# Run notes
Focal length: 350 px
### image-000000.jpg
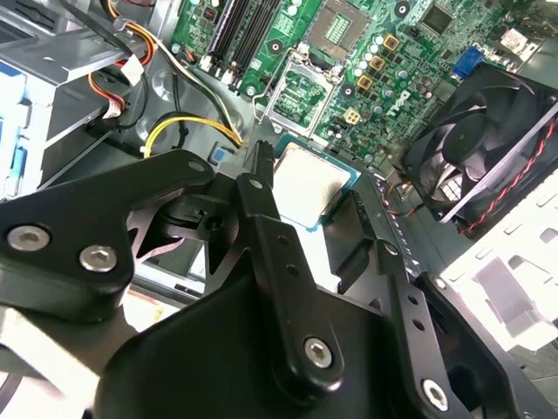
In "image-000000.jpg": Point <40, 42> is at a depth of 7.6 in.
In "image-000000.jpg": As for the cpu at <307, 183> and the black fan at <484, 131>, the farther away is the black fan.
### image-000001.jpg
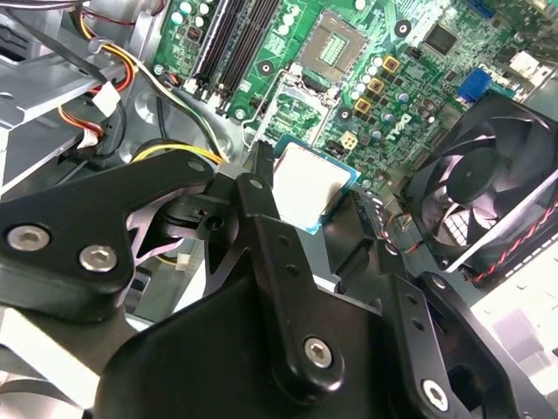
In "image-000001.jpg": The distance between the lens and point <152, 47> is 10.6 in.
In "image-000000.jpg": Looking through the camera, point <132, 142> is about 13.8 in away.
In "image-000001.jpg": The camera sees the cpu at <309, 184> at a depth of 5.9 in.
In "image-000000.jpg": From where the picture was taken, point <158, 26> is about 11.5 in away.
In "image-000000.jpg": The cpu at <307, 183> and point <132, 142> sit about 10.0 in from each other.
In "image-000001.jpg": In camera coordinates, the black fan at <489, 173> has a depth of 7.7 in.
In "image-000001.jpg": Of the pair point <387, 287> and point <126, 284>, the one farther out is point <387, 287>.
